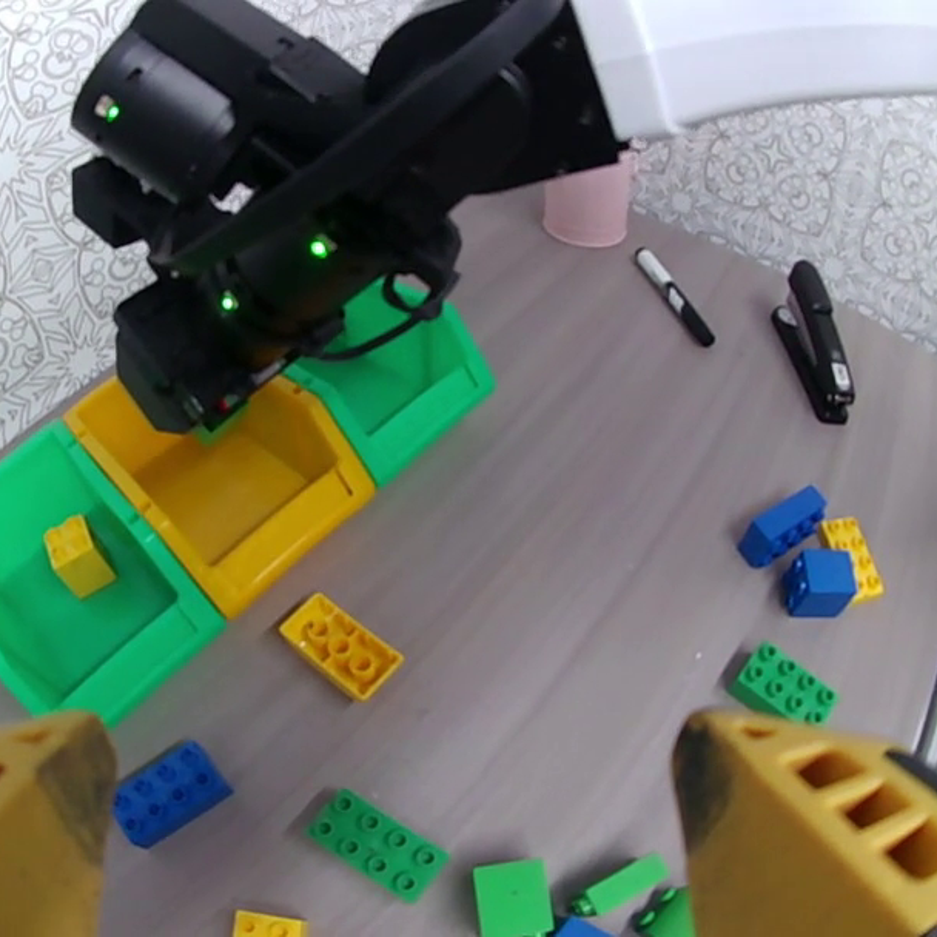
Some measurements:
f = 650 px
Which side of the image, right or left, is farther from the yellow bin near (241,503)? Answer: right
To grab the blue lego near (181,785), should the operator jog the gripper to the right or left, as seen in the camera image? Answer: left
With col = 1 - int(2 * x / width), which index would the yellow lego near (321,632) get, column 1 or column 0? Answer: column 1
